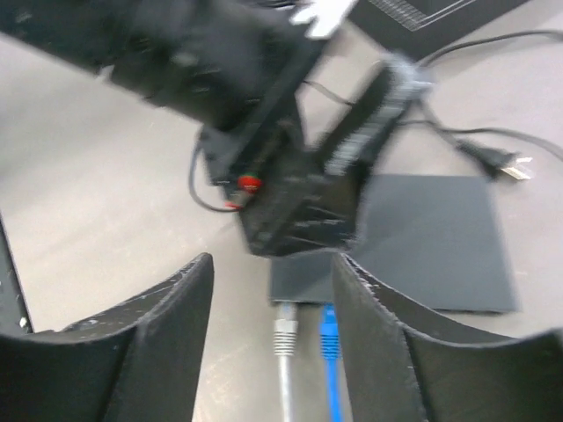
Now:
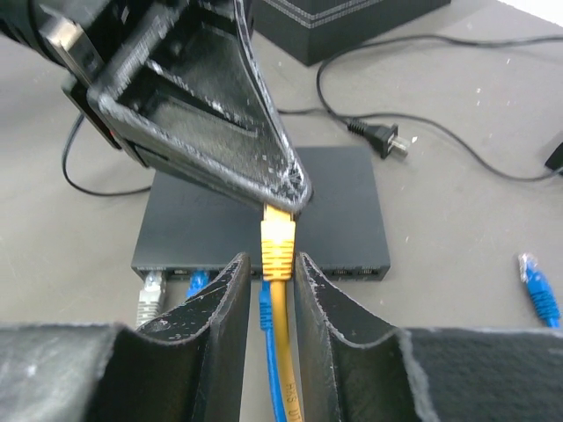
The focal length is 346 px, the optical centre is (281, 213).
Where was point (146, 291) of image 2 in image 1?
[282, 321]
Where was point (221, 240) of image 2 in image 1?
hidden
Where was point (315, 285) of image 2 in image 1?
on the gripper
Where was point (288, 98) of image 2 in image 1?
hidden
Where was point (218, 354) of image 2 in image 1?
on the gripper
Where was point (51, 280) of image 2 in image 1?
hidden
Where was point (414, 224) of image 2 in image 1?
[530, 257]
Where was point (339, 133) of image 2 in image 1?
[445, 149]
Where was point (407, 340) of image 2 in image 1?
on the gripper
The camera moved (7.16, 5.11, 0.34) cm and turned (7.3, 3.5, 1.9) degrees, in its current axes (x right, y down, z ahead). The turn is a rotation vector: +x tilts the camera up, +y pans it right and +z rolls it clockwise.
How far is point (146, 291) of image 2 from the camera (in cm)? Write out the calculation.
Same point in image 1: (282, 321)
Lens distortion: small
With the camera's turn undone = (282, 321) rotated by (-7.3, -3.5, -1.9) degrees = (265, 372)
Shift in x = 265 - 146 = 119 px
Pixels from centre = 265 - 281 = -16 px
Depth = (focal length × move right - pixels from centre × move ahead) / shift = (346 × 7.16 - (-16) × 0.34) / 119 = (2477.36 - (-5.44)) / 119 = 2482.8 / 119 = 20.9 cm
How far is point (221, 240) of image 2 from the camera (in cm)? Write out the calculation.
Same point in image 1: hidden, so can't triangulate
Estimated depth ≈ 21.9 cm
